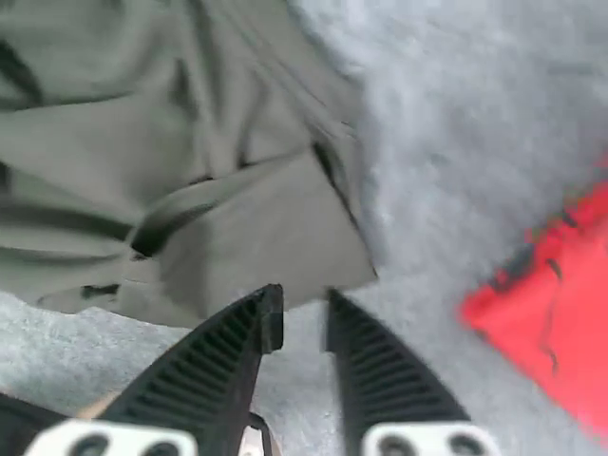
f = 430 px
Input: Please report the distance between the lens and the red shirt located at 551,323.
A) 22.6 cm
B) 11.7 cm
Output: A
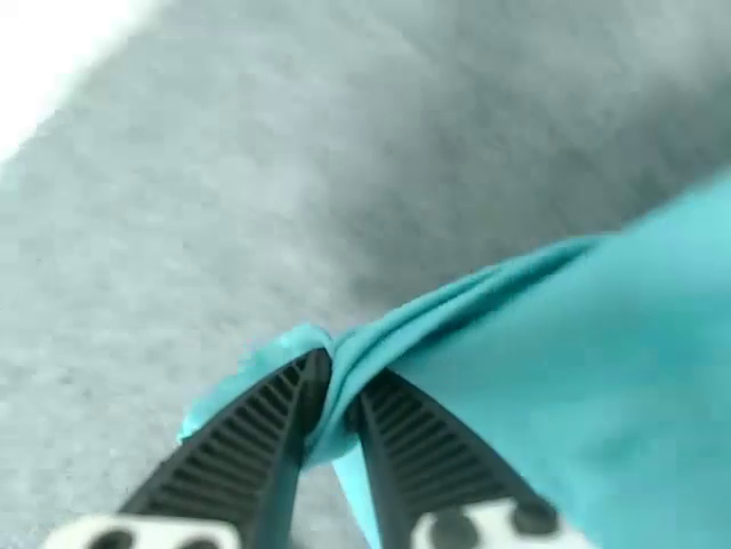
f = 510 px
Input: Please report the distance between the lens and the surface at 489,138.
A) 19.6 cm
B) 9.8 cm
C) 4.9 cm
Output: A
